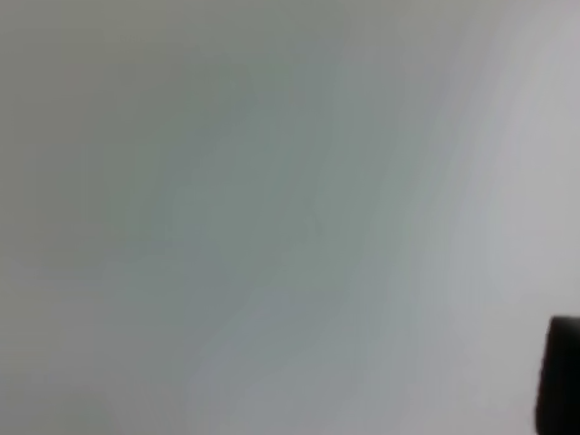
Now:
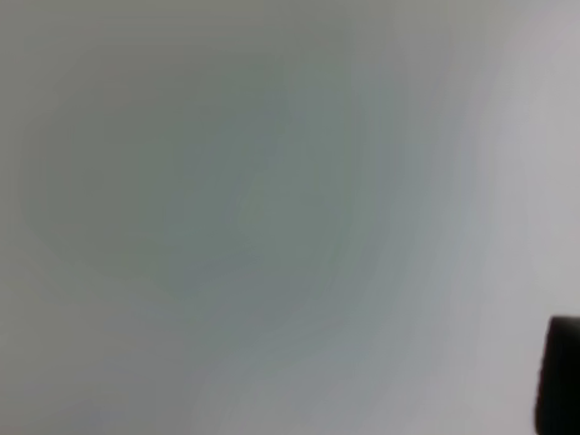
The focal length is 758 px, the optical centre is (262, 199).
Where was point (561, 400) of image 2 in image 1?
on the gripper
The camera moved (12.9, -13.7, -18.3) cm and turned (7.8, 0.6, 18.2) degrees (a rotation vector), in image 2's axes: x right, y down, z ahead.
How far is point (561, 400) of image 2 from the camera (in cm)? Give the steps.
Same point in image 1: it moves with the camera, so can't triangulate
Estimated depth ≈ 10.6 cm
